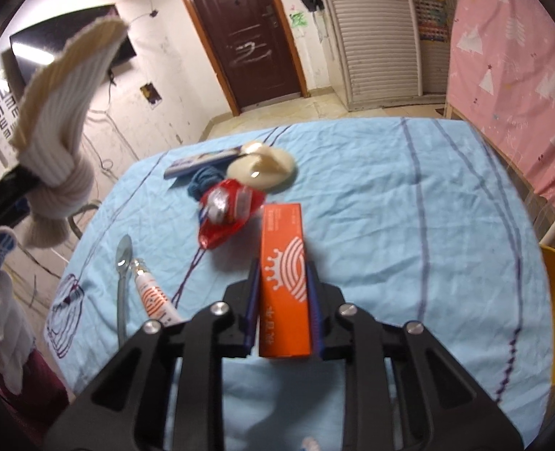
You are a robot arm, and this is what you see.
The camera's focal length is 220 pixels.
How far from the camera would you say the small orange-white tube at (152, 295) is in mm?
Answer:
145
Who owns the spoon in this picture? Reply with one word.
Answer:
Unknown
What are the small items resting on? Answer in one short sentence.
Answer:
They are resting on a table covered with a light blue cloth that has darker wavy lines.
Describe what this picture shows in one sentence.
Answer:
A dark gripper reaches toward an orange box on a cloth-covered table, with a spoon, a small tube, a shiny red wrapper and a few other small items nearby and a door in the background.
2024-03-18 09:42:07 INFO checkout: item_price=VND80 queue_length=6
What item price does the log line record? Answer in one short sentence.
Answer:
The log line records an item price of VND80.
What depth does the camera see the point at (222, 98) at in mm?
Answer:
2206
